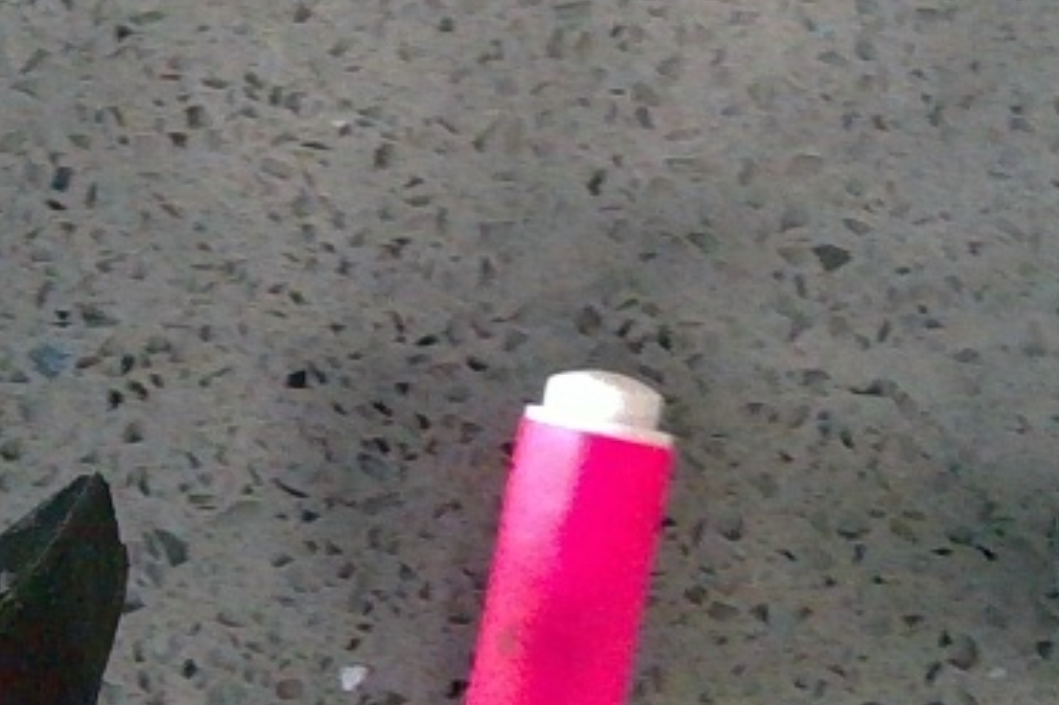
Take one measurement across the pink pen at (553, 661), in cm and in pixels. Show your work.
Actual span ≈ 1.5 cm
Edge pixels: (478, 646), (628, 676)
Span in the image = √((628 - 478)² + (676 - 646)²) = 153 px
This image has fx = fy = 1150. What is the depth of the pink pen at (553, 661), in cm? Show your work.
Distance from the camera = focal length × actual span / span in the image = 1150 × 1.5 / 153 = 11.3 cm
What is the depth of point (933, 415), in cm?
12.1
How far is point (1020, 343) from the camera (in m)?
0.12
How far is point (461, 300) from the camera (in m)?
0.12
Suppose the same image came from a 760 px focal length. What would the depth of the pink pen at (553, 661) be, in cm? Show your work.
Distance from the camera = focal length × actual span / span in the image = 760 × 1.5 / 153 = 7.5 cm
